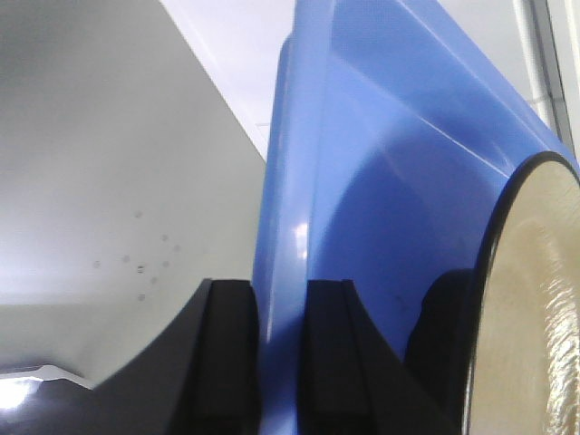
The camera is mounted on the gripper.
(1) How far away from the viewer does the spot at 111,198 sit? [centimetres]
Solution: about 108.0cm
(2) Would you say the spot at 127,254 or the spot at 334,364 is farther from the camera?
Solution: the spot at 127,254
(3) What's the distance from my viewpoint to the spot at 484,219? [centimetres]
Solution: about 25.8cm
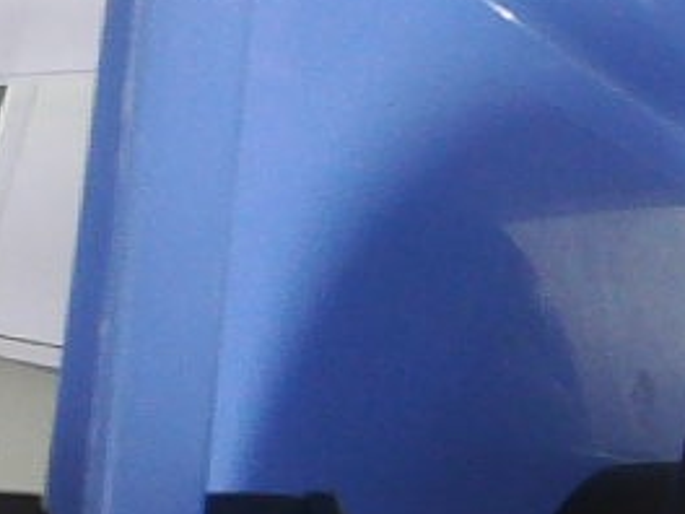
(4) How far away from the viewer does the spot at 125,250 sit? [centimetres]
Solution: about 11.1cm
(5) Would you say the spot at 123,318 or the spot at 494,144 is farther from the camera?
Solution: the spot at 494,144
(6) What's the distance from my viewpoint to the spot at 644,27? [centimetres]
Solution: about 24.2cm
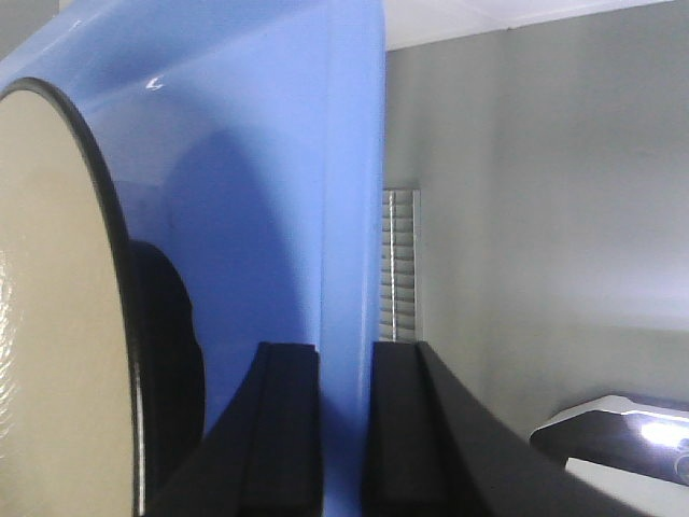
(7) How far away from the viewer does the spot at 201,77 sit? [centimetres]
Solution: about 19.3cm
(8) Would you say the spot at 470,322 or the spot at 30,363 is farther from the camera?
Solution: the spot at 470,322
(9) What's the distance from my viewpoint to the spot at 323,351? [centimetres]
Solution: about 11.4cm
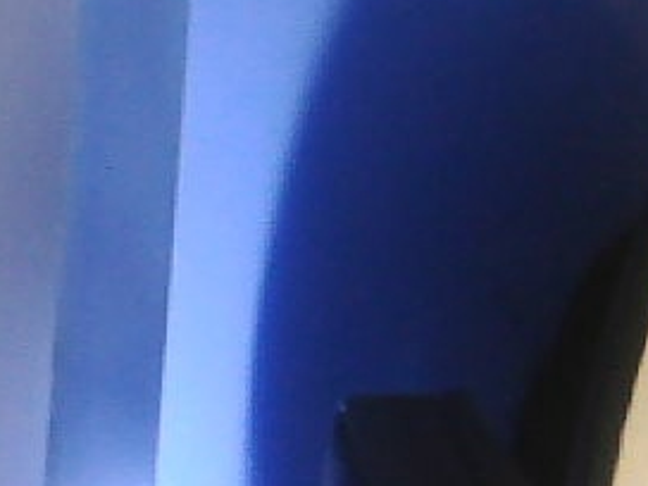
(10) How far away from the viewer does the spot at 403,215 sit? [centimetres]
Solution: about 20.7cm
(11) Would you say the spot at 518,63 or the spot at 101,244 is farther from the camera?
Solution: the spot at 518,63
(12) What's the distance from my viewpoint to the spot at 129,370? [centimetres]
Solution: about 13.2cm
